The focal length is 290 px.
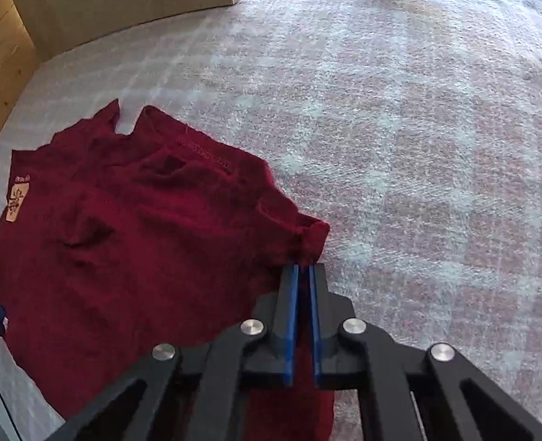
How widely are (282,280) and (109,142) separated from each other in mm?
180

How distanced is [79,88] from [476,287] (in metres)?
0.447

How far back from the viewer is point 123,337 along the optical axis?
0.501 feet

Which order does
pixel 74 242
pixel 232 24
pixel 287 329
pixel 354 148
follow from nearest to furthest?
pixel 287 329 → pixel 354 148 → pixel 74 242 → pixel 232 24

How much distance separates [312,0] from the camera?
210 mm

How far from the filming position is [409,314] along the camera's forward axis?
11.9cm

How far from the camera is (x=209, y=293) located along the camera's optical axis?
0.480 ft

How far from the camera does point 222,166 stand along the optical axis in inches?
6.66

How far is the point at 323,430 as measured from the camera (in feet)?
0.359

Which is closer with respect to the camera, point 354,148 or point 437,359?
point 437,359

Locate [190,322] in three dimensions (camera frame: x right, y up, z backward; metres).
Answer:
(-0.044, -0.054, -0.144)

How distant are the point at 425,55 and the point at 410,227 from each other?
128mm

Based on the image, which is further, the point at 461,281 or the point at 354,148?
the point at 354,148

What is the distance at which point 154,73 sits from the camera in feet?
0.775

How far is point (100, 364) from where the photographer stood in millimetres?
155

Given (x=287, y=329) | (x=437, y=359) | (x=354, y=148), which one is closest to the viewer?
(x=437, y=359)

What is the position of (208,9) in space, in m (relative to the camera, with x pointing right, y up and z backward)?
(-0.077, 0.229, -0.253)

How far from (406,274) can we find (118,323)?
16.8 cm

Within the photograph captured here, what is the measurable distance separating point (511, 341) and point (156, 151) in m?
0.240

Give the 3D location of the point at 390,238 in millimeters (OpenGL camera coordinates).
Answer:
(58, -10, -133)

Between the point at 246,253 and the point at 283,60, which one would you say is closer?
the point at 246,253

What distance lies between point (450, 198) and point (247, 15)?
239mm
